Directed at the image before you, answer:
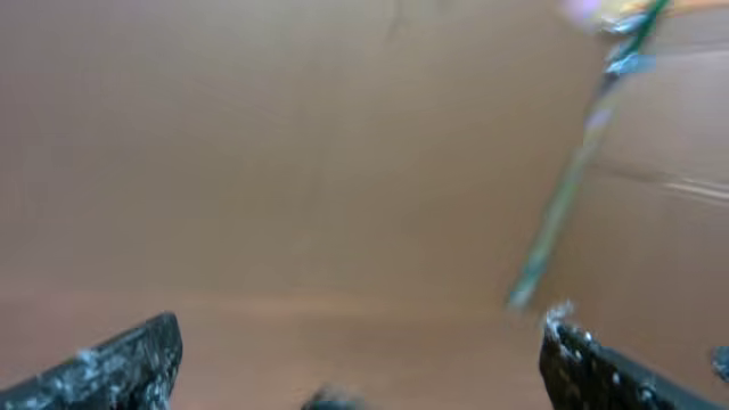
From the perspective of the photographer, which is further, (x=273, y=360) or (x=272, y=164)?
(x=272, y=164)

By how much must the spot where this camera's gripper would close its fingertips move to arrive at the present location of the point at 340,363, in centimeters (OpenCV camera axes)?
(-3.7, 20.0, 45.2)

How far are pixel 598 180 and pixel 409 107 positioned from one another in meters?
0.627

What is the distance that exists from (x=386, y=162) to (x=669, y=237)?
2.263ft

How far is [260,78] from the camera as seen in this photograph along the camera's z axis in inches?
23.09

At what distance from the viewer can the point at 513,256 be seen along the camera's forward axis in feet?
3.368

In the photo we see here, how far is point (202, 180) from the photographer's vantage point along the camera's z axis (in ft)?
1.915

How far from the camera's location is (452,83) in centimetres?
76.9

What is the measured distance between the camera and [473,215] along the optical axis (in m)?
0.903

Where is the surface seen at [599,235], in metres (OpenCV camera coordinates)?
(0.623, 0.077, 0.977)

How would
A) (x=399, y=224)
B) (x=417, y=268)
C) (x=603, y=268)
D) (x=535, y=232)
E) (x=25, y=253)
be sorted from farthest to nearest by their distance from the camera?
(x=535, y=232)
(x=603, y=268)
(x=417, y=268)
(x=399, y=224)
(x=25, y=253)

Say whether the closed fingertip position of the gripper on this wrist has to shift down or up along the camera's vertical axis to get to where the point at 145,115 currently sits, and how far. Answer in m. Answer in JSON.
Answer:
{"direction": "up", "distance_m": 0.163}

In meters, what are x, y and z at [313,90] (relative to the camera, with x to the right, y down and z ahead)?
(-0.088, -0.198, 0.633)

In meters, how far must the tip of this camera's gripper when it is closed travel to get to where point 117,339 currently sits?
0.054

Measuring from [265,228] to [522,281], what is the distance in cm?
78.6

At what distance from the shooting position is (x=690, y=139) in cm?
85.1

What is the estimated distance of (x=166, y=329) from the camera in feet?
0.290

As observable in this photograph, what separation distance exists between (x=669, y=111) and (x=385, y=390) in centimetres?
94.8

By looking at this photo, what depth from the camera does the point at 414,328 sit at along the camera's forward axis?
29.14 inches

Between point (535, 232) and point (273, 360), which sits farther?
point (535, 232)

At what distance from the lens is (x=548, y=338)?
9.2 centimetres

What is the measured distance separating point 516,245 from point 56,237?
990mm

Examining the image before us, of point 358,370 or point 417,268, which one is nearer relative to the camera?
point 358,370

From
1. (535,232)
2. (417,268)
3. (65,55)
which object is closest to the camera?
(65,55)

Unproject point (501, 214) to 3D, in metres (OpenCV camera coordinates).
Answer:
(0.352, 0.022, 0.954)

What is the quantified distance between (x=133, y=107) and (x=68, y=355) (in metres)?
0.323

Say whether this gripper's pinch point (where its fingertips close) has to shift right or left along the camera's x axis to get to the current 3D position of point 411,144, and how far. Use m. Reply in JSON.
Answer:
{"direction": "right", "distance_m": 0.096}
